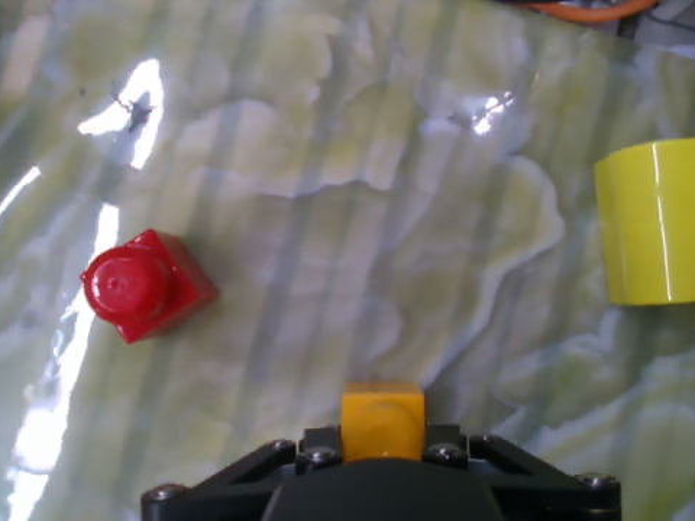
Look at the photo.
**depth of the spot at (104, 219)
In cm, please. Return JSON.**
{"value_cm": 32.1}

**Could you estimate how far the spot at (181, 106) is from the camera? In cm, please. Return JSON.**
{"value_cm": 32.1}

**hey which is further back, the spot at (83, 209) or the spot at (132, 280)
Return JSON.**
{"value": "spot at (83, 209)"}

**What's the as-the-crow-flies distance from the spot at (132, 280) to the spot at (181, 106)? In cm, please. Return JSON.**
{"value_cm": 10.0}

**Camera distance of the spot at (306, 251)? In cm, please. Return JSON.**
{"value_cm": 31.6}

